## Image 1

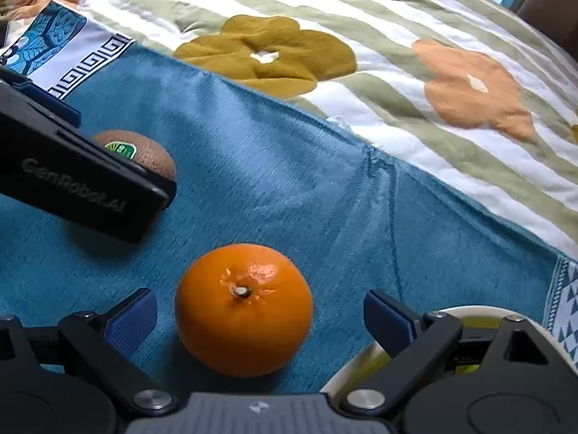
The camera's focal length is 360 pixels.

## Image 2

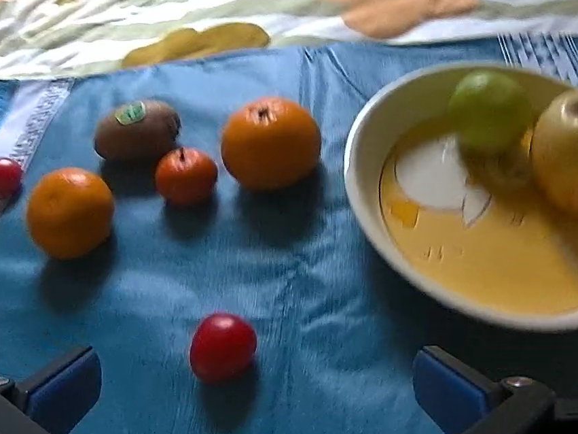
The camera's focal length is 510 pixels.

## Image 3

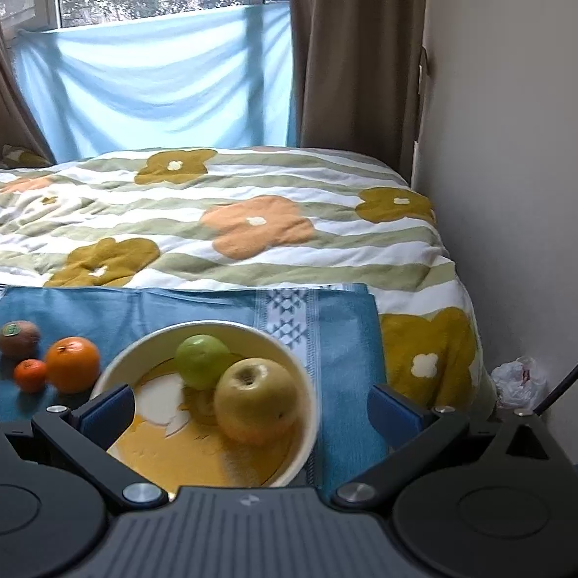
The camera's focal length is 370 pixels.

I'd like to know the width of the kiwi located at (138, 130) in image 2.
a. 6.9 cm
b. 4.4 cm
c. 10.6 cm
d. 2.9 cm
b
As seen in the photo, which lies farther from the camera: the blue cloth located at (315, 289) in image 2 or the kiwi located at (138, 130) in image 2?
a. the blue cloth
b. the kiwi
b
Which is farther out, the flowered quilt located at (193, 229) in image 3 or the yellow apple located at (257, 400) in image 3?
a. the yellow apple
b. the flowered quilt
b
